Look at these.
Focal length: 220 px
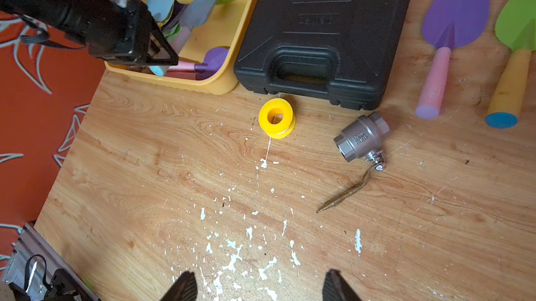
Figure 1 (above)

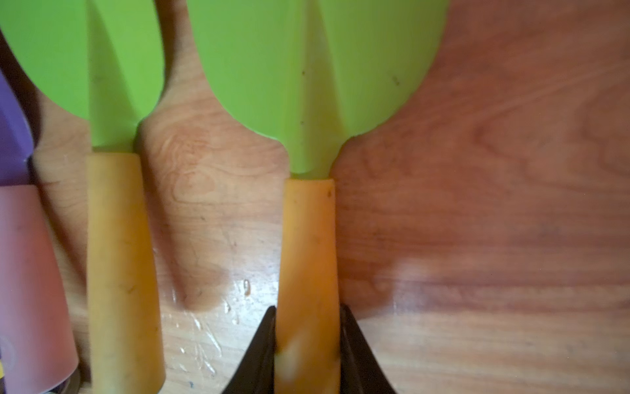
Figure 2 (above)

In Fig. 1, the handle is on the right.
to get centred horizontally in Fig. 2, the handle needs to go right.
